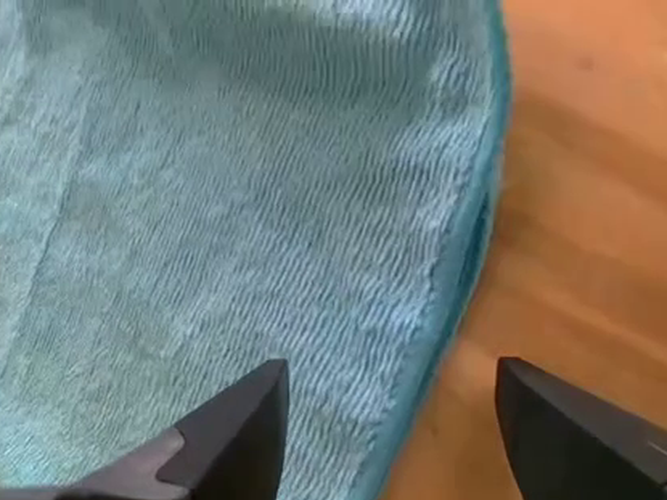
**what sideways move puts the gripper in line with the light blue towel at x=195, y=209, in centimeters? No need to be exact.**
The side offset from the fingertips to the light blue towel at x=195, y=209 works out to 6 centimeters left.

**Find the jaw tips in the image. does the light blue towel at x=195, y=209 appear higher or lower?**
In the image, the light blue towel at x=195, y=209 appears higher than the jaw tips.

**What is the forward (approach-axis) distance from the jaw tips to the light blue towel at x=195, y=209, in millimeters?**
Along the tool axis, the light blue towel at x=195, y=209 sits beyond the tool tip by 61 millimeters.

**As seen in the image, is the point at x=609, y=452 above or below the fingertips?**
The point at x=609, y=452 appears below the fingertips in the image.

